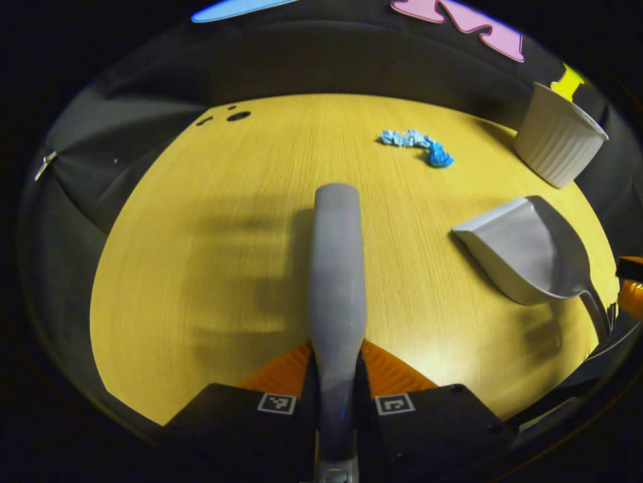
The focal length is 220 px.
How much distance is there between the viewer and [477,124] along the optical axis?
1.241 ft

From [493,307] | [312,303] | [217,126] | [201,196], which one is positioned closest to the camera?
[312,303]

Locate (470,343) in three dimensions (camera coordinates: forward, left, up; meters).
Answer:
(0.138, -0.133, -0.105)

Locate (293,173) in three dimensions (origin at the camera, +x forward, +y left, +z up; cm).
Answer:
(25.2, 3.5, 9.6)

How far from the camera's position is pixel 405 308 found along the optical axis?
0.163 metres

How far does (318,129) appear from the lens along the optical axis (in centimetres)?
31.3

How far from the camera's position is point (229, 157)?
0.281m

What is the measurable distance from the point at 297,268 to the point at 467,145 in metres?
0.399

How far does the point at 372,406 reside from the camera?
0.192ft

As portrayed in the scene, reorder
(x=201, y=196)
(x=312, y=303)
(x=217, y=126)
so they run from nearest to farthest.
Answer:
1. (x=312, y=303)
2. (x=201, y=196)
3. (x=217, y=126)

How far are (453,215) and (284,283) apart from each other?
0.203m

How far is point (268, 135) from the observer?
30.9cm

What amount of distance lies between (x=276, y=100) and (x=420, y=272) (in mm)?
528

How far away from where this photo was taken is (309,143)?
0.289 metres

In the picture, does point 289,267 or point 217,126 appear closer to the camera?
point 289,267

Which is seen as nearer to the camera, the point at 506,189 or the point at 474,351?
the point at 474,351

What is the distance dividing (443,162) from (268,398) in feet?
1.083

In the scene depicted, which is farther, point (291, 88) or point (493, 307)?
point (291, 88)

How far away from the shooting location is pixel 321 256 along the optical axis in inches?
4.98

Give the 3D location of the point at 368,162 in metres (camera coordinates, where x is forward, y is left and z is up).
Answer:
(0.263, -0.061, 0.120)

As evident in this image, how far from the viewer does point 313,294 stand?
0.382 feet

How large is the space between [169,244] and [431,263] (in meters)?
0.283

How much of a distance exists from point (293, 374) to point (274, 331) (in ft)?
0.224
